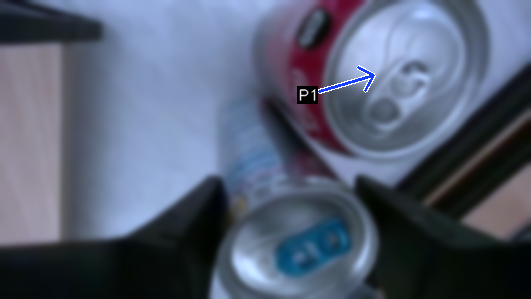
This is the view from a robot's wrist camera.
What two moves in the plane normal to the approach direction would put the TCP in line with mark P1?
21 millimeters to the right, 49 millimeters up.
